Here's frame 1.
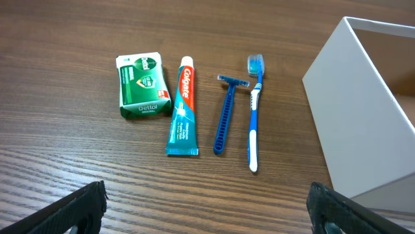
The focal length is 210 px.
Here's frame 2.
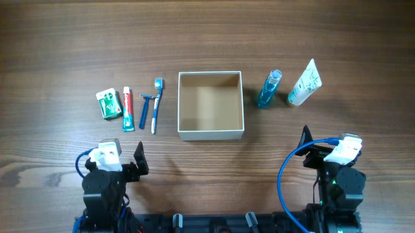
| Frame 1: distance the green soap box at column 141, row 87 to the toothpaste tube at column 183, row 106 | 5.3 cm |
